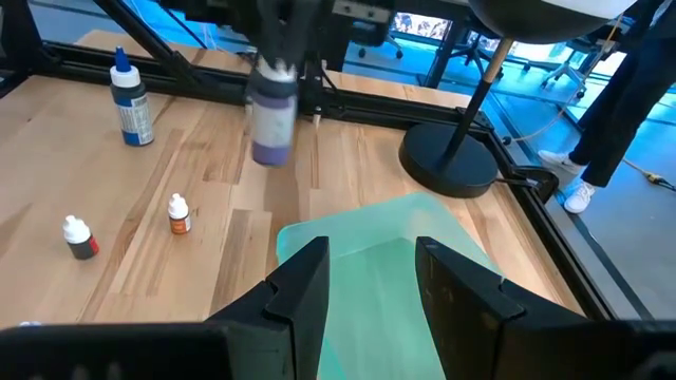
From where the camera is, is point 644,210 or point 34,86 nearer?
point 34,86

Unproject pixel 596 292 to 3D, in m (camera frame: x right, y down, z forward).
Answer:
(0.291, 0.116, 0.389)

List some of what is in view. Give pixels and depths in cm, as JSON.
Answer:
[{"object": "larger blue bottle", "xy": [126, 100], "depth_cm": 38.7}, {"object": "white cap", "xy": [277, 71], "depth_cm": 22.1}]

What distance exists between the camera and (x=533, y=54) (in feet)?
12.08

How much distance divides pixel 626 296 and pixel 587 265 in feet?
0.64

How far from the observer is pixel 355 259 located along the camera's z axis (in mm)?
378

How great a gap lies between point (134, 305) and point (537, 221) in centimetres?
49.2

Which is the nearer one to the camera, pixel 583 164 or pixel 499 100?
pixel 583 164

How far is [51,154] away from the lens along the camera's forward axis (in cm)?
39.2

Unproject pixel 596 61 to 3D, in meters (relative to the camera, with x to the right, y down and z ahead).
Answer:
(2.470, -1.273, 3.309)

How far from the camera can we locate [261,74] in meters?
0.22

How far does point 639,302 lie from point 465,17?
63.40 inches

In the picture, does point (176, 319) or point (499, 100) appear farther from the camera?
point (499, 100)

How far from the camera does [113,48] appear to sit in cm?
58.4

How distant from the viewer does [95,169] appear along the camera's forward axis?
389 mm

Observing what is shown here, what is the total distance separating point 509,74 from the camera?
11.872 ft

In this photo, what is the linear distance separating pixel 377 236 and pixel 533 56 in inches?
163.96

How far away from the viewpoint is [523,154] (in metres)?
2.46
